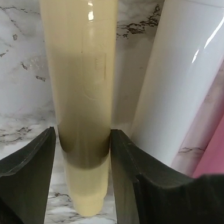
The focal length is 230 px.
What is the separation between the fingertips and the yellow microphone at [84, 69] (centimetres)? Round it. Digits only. 6
